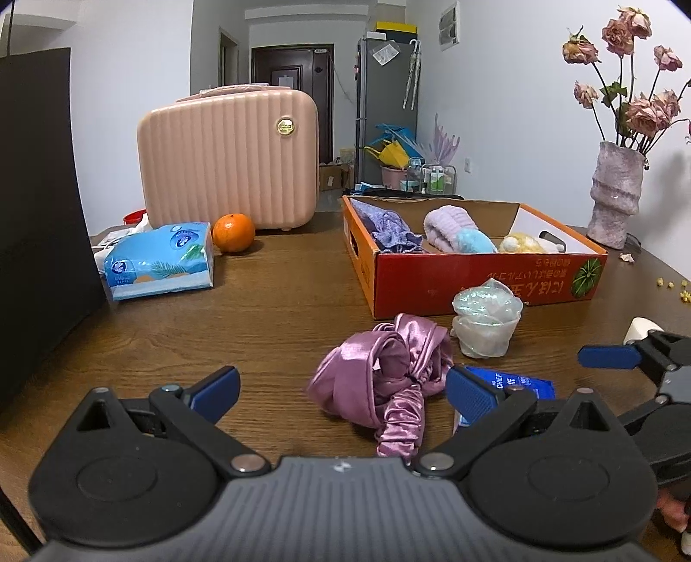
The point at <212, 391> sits 4.3 in from the camera.
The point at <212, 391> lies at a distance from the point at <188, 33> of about 115.5 in.
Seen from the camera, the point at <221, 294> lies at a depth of 14.0 in.
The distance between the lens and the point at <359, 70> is 98.6 in.
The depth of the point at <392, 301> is 12.0 in.
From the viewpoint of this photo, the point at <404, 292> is 11.8 in away.
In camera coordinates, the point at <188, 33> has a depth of 69.2 in.
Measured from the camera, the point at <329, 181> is 161.7 in away.
